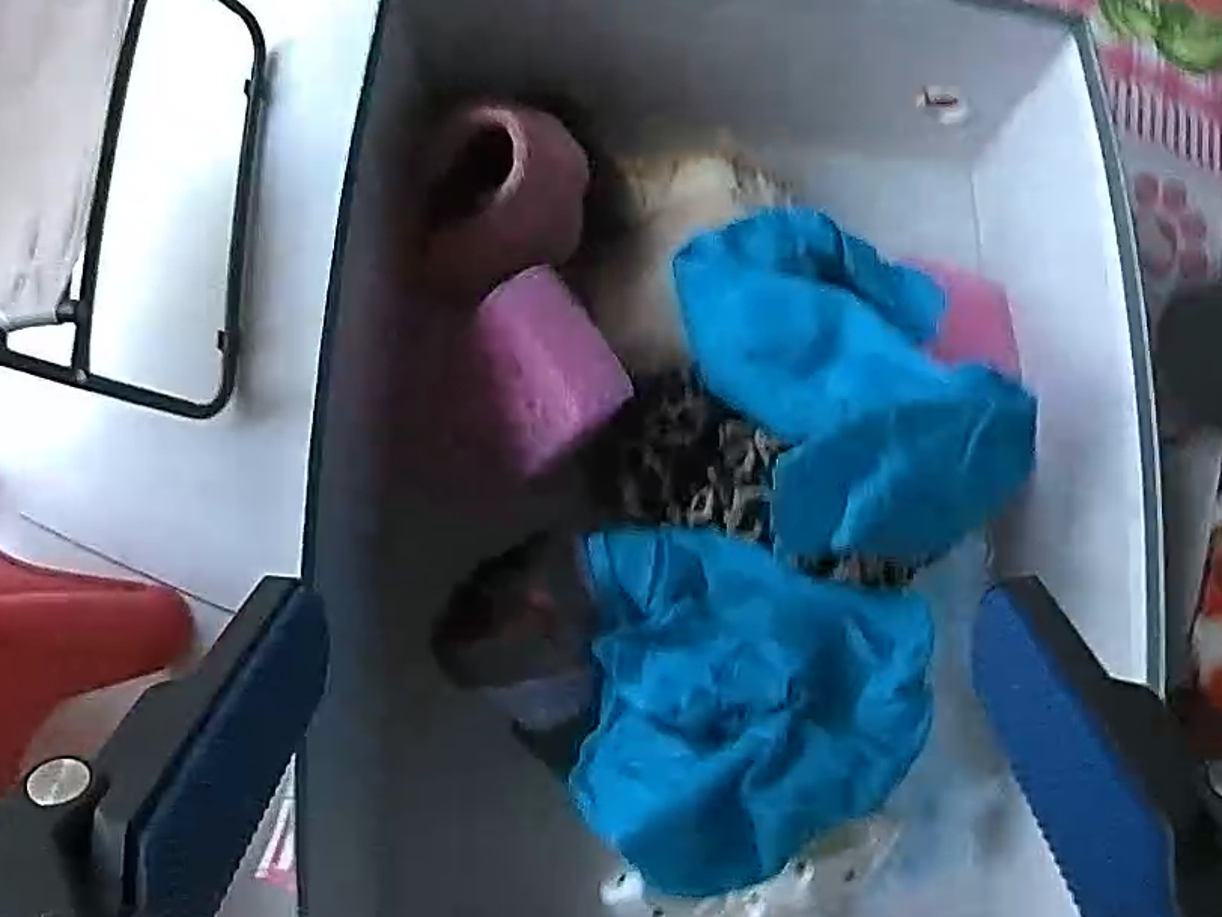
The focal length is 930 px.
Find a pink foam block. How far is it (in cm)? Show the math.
Location: (544, 393)
Opposite edges: (491, 401), (599, 329)
Size in the image = √((599 - 491)² + (401 - 329)²) = 130 px
Physical size ≈ 3.6 cm
Depth = focal length · physical size / size in the image = 930 · 3.6 / 130 = 25.8 cm
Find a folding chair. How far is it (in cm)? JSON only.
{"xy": [21, 128], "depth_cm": 64.4}
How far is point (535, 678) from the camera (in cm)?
21.2
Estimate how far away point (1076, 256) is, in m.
0.245
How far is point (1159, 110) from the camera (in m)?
0.342
